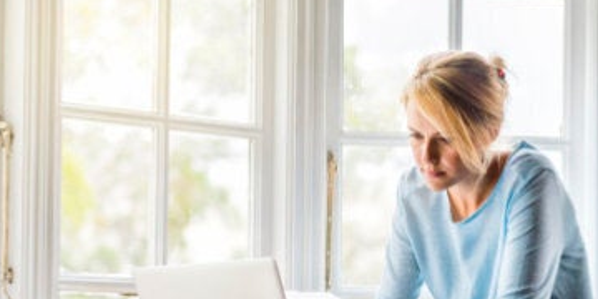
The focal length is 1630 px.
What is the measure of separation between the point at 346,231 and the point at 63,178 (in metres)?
0.72

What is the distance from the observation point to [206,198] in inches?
143

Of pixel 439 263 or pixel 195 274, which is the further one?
pixel 439 263

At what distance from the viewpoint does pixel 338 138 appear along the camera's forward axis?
3.82 m

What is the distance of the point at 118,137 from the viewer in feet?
11.6

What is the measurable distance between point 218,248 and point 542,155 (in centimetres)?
77

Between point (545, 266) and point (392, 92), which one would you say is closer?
point (545, 266)

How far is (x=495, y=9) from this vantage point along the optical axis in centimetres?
393

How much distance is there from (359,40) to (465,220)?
0.60 meters

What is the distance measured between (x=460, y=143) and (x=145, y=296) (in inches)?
30.2

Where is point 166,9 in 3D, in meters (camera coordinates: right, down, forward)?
(-0.29, -0.31, 3.61)

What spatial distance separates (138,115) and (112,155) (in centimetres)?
11

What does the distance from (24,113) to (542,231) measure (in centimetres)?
109

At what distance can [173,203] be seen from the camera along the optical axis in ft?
11.8

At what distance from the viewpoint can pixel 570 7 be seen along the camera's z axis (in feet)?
13.0

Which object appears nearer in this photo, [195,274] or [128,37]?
[195,274]

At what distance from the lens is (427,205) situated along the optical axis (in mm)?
3548

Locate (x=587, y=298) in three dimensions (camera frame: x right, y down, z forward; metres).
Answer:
(0.61, 0.31, 3.42)

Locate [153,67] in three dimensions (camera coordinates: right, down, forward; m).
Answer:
(-0.32, -0.18, 3.61)

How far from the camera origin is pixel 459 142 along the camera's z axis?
343 centimetres

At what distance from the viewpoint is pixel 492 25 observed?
3.92m
